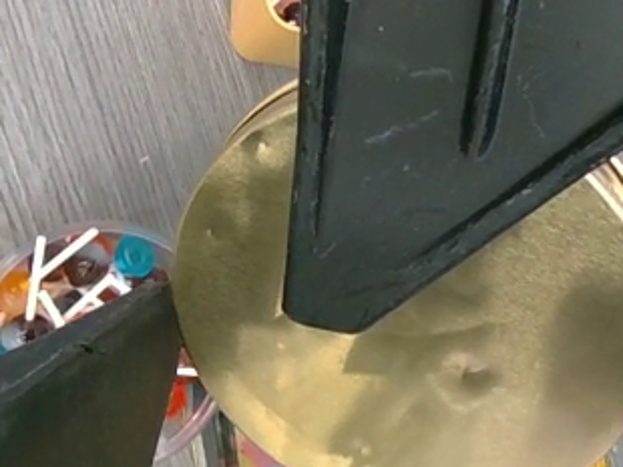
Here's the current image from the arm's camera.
Q: Which one is farther, camera-wise: the gold lid near (441, 355) or the point at (41, 435)? Answer in JSON.
A: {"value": "gold lid near (441, 355)"}
Q: Okay, the point at (278, 282) versus the point at (374, 117): which one's closer to the camera? Answer in JSON.
A: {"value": "point at (374, 117)"}
Q: Could you estimate how far the point at (517, 355) is from the camera? Answer in cm. Answer in JSON.
A: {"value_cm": 12.5}
Q: Give the depth of the point at (232, 174) relative to the camera. Answer in cm. Answer in JSON.
A: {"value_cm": 12.9}
Q: Length of the straight line joining the gold lid near (441, 355) and the point at (232, 174)? Answer in cm. Answer in JSON.
A: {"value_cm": 4.5}
Q: Give the depth of the point at (145, 5) relative to the camera. Answer in cm. Answer in JSON.
A: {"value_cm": 33.5}
Q: From this vantage point, how far off is the point at (457, 212)? Answer in cm. Answer in JSON.
A: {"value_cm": 10.5}
